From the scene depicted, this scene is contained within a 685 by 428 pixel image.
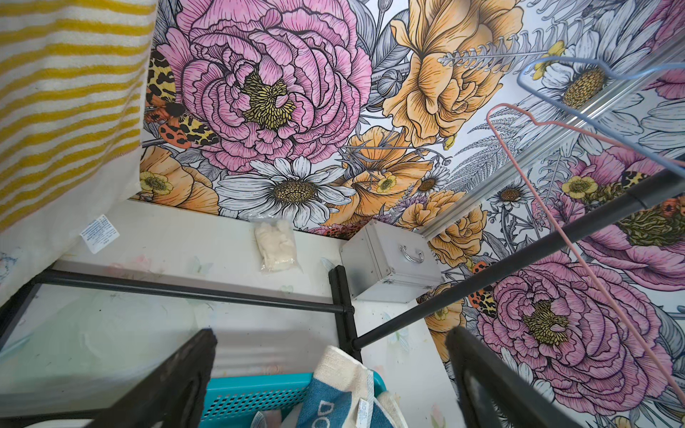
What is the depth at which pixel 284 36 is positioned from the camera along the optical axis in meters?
0.359

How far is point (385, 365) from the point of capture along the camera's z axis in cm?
61.6

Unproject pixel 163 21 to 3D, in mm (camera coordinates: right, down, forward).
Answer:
(-223, -227, 312)

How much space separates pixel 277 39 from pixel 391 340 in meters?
0.712

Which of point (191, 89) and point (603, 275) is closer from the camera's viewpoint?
point (191, 89)

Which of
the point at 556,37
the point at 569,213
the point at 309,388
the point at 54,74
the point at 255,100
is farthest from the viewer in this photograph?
the point at 569,213

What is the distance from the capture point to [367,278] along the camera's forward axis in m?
0.646

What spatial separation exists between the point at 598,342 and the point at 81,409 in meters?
0.948

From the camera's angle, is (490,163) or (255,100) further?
(490,163)

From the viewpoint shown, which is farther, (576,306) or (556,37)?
(576,306)

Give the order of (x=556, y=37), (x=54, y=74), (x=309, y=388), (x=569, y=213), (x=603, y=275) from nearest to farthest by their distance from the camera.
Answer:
(x=54, y=74) < (x=309, y=388) < (x=556, y=37) < (x=603, y=275) < (x=569, y=213)

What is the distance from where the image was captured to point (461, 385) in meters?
0.088

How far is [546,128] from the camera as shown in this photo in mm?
664

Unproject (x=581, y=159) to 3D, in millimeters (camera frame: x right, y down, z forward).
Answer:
(652, -119, 634)

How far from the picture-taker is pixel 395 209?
783 mm

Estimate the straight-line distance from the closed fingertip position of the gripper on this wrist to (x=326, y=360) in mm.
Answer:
345

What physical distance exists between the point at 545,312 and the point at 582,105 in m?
0.517

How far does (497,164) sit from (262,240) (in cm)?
72.0

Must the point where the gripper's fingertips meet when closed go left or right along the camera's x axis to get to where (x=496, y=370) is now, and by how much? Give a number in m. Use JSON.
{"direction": "right", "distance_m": 0.048}

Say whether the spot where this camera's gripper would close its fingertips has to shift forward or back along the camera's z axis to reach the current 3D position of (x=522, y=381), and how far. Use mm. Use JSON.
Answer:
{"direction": "back", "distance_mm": 29}

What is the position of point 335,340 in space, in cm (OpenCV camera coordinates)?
(0.1, 29.7, 57.2)

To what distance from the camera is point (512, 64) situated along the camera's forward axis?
491 mm

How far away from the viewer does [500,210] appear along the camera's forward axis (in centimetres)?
76.0

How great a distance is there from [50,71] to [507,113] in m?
0.763

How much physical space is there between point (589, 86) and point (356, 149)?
0.595 metres

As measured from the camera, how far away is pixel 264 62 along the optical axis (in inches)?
14.83

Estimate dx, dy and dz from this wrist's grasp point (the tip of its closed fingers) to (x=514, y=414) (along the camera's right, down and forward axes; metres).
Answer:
(0.048, 0.001, -0.031)
